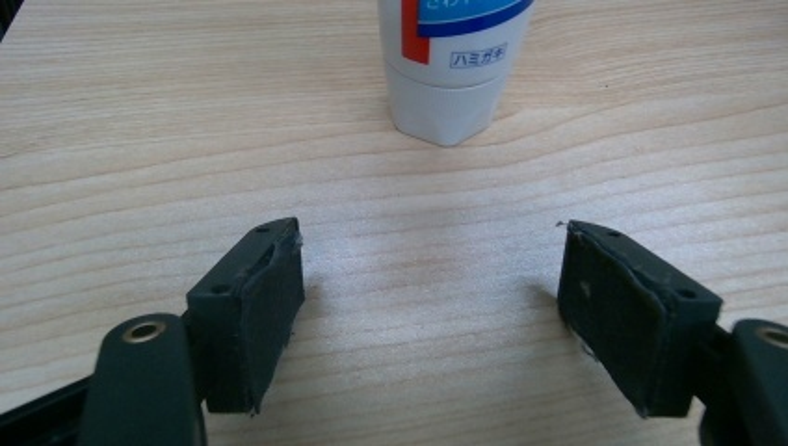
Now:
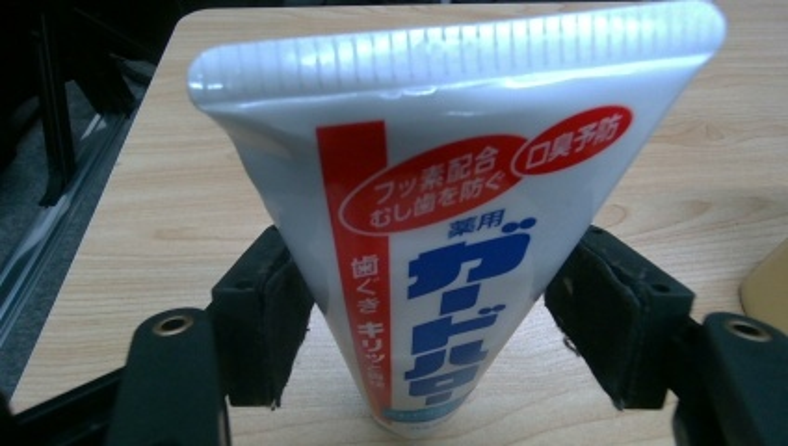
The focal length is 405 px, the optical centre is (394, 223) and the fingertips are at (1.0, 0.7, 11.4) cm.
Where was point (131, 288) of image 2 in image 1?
[93, 32]
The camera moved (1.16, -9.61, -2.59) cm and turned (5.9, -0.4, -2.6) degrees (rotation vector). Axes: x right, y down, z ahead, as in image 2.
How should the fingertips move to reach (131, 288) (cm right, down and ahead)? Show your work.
Match in image 1: (93, 32)
Lens distortion: small
With the camera's turn undone = (93, 32) rotated by (-5.9, 0.4, 2.6) degrees = (118, 69)
Disparity in y = 69 - 288 = -219 px
Pixels from centre = 69 - 223 = -154 px
Depth = (focal length · move down - pixels from centre · move ahead) / disparity = (405 · (-9.61) - (-154) · (-2.59)) / (-219) = (-3892.05 - 398.86) / (-219) = -4290.91 / (-219) = 19.6 cm
Right of the camera ≈ -12.9 cm
Down from the camera ≈ 3.2 cm
From the fingertips = (right, down, depth) - fingertips = (-12.9, 3.2, 19.6) - (1.0, 0.7, 11.4) = (-13.9, 2.5, 8.2) cm
Between the fingers? no
